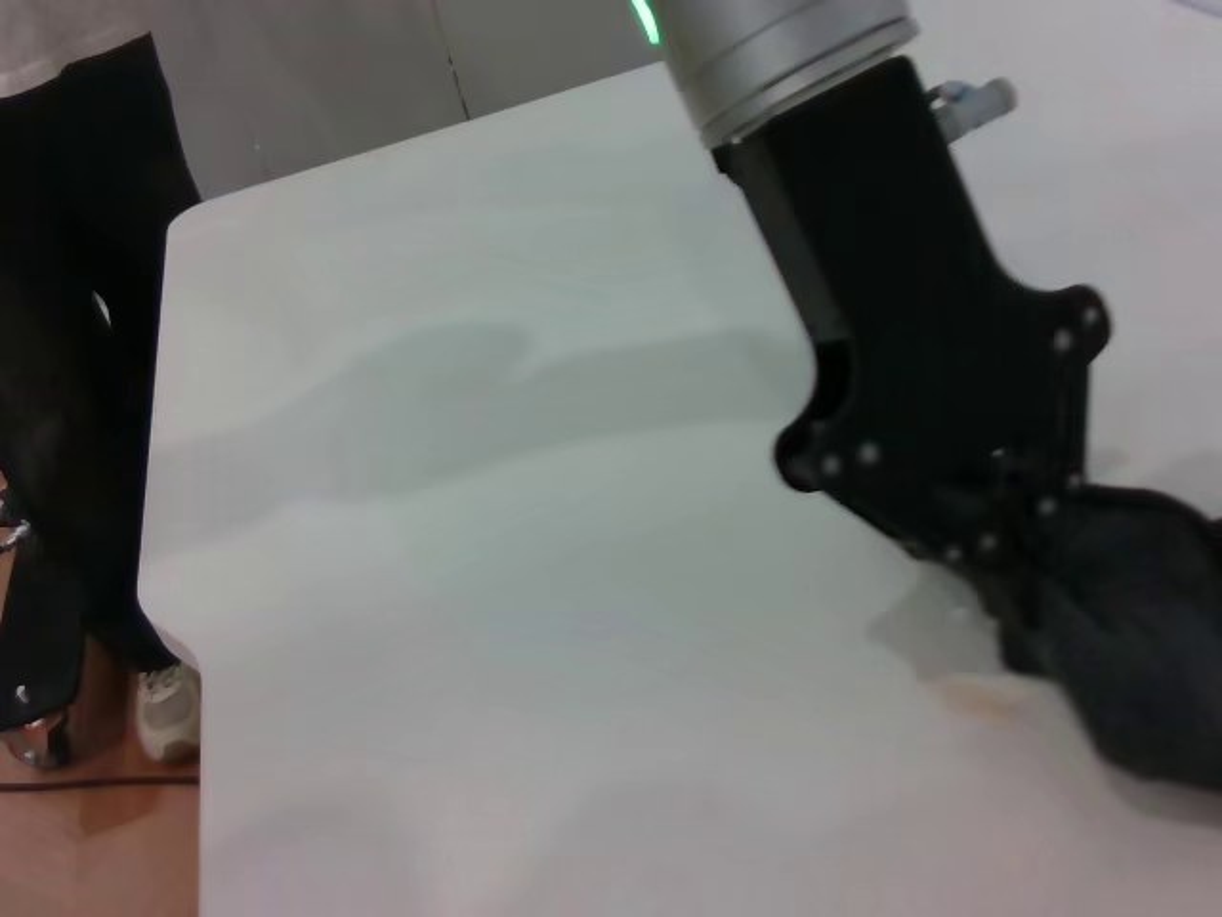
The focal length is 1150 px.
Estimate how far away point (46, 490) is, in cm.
122.8
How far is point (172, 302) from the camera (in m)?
0.606
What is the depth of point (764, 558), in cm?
37.4
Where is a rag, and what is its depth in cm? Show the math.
Location: (1146, 660)
Edge pixels: (1113, 488), (1113, 761)
Size in pixels = 761 − 488 = 273 px
True size ≈ 6.6 cm
Distance from the camera = focal length × true size ÷ size in pixels = 1150 × 6.6 ÷ 273 = 27.8 cm
